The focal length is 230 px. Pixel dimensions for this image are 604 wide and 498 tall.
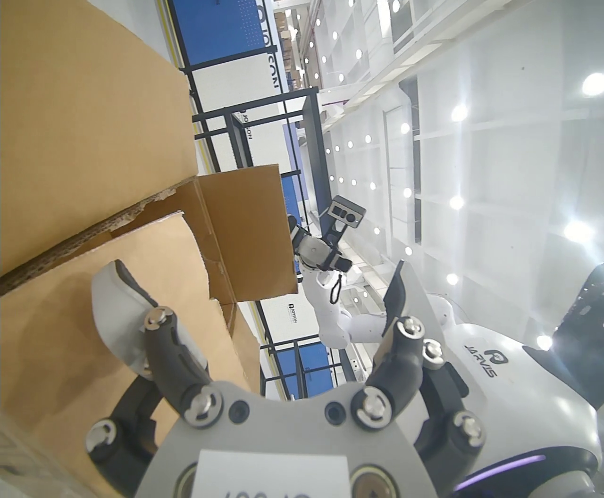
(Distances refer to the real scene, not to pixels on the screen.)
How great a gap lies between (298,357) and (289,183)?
2.159m

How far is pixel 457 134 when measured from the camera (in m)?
4.328

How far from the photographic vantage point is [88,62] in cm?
11.0

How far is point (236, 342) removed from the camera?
349mm

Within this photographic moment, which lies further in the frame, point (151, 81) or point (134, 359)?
point (151, 81)

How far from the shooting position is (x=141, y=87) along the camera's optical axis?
0.166 metres

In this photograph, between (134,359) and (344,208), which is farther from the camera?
(344,208)

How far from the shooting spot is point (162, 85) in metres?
0.202

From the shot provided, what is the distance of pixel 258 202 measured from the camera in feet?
1.116

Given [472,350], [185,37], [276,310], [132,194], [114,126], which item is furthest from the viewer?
[276,310]

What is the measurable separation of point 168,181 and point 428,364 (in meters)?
0.244

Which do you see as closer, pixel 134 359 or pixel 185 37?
pixel 134 359

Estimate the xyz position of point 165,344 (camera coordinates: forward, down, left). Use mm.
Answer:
(72, 30, 40)

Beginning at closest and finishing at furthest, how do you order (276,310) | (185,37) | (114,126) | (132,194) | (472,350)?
(114,126)
(132,194)
(472,350)
(185,37)
(276,310)

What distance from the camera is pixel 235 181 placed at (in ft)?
1.080

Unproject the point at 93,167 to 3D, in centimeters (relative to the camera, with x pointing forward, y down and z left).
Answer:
(12.0, -4.8, 10.9)

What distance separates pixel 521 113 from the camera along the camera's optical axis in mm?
3344

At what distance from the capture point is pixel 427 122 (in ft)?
15.932

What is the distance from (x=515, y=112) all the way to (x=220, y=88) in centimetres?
467.6

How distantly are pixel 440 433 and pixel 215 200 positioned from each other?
1.128 ft

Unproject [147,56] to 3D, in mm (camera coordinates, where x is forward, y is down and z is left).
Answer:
(172, -160, 115)

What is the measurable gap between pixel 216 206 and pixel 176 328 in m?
0.290

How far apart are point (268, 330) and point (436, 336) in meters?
3.621
